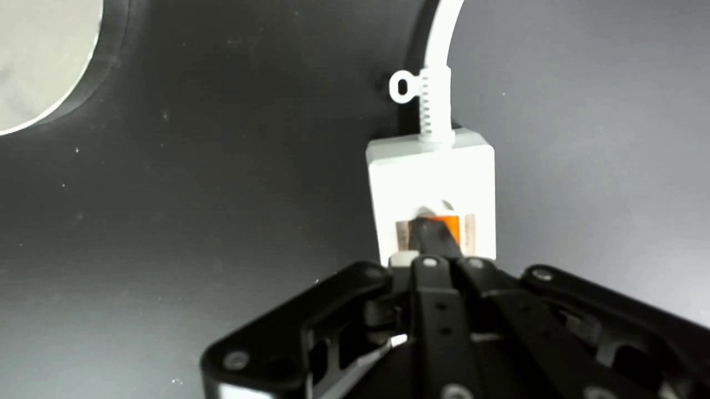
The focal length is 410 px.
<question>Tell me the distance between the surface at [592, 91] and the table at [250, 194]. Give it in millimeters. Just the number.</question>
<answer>168</answer>
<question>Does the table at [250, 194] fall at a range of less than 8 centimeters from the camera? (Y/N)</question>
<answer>N</answer>
